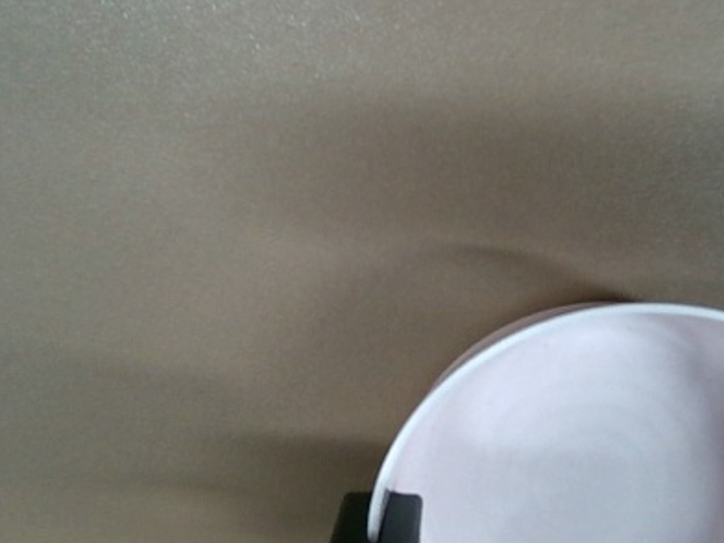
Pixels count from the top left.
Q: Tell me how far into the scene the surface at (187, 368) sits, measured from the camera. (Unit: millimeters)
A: Roughly 181 millimeters from the viewpoint.
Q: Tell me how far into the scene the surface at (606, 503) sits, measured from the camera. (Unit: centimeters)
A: Depth: 17.9 centimeters.
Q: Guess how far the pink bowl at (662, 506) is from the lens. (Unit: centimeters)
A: It's 17.7 centimeters away.
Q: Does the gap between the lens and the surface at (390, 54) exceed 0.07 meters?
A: yes
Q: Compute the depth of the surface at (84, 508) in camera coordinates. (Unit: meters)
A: Roughly 0.195 meters from the viewpoint.
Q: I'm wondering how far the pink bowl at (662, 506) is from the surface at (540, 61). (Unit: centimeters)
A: It's about 11.6 centimeters.
